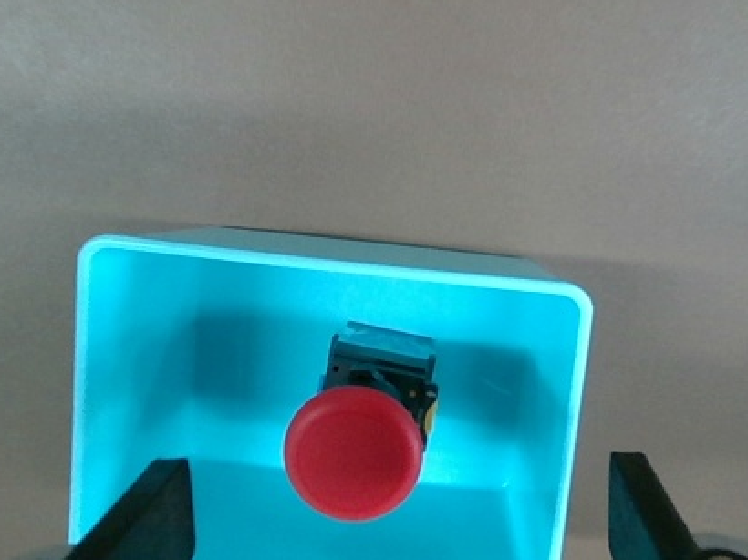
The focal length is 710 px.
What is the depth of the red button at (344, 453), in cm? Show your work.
Physical size ≈ 3.7 cm
Edges: (285, 453), (422, 453)
Size in pixels = 422 - 285 = 137 px
Distance from the camera = focal length · physical size / size in pixels = 710 · 3.7 / 137 = 19.2 cm
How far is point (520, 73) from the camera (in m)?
0.254
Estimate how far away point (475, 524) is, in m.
0.251
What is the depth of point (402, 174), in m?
0.259
